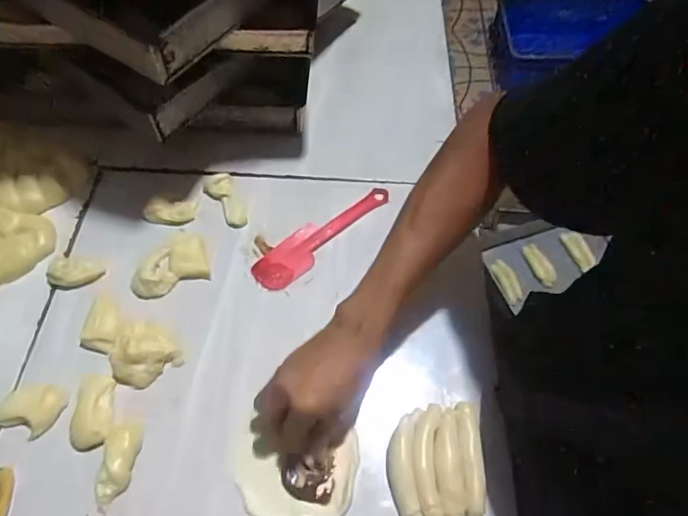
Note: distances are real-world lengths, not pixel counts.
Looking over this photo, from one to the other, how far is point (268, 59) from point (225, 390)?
0.390 metres

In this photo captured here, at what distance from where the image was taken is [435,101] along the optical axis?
63.4cm

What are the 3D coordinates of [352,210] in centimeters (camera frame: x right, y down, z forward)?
(1.0, -6.0, 61.3)

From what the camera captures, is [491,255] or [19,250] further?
[491,255]

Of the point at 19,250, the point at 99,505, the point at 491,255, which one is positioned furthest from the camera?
the point at 491,255

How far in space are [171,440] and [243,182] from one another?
0.323m

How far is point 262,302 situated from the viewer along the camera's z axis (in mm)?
552

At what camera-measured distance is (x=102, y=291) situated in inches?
21.49

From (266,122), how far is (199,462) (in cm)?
43.1

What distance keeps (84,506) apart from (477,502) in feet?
1.158

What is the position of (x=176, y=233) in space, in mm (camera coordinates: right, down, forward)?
(-206, -30, 587)

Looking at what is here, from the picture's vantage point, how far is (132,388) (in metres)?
0.490

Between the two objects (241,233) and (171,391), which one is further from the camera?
(241,233)

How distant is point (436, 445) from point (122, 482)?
0.292m

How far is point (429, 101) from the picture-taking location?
63.4 cm

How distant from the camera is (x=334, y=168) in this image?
73.0 cm

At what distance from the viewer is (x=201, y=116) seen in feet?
2.130

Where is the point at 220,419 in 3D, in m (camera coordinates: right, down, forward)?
(-0.124, 0.161, 0.486)

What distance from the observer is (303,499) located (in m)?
0.453

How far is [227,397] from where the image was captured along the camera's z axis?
0.499 metres

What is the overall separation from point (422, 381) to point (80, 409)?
1.135ft

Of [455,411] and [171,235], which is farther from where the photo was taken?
[171,235]

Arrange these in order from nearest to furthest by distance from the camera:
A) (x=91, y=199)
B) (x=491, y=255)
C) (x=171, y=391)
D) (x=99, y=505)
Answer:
1. (x=99, y=505)
2. (x=171, y=391)
3. (x=91, y=199)
4. (x=491, y=255)
